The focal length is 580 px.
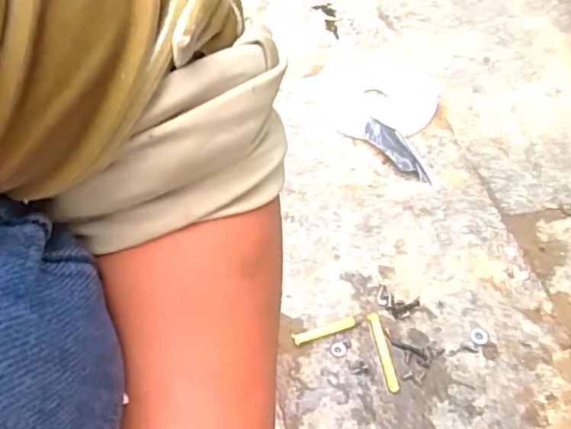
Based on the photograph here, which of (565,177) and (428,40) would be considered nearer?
(565,177)

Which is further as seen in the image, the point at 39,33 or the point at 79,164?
the point at 79,164

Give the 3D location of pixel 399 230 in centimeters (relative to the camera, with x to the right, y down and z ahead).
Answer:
(13.2, 1.9, 67.3)

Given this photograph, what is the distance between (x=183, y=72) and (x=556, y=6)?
101.0 cm

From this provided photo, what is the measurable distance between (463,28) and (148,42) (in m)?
0.872

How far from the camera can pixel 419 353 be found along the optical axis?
577 mm

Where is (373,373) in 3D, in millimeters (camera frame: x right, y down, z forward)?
(85, 154, 563)

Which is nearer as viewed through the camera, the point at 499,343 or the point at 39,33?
the point at 39,33

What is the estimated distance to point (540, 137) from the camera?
781mm

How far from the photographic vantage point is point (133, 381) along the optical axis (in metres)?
0.202

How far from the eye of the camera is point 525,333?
1.968 ft

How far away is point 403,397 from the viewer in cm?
55.0

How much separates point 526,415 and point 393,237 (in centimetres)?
22.7

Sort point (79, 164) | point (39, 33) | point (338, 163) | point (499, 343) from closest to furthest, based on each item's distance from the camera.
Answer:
point (39, 33)
point (79, 164)
point (499, 343)
point (338, 163)

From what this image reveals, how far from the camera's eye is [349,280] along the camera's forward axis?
627mm

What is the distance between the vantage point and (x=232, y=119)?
18.2 centimetres

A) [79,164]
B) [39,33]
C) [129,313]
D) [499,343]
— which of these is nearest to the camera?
[39,33]

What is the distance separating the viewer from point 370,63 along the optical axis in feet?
2.810

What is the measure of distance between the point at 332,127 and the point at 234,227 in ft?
1.935

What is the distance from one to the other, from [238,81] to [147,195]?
0.047 meters

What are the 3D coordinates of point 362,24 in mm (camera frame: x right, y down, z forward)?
(122, -299, 921)

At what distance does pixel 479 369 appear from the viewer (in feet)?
1.879
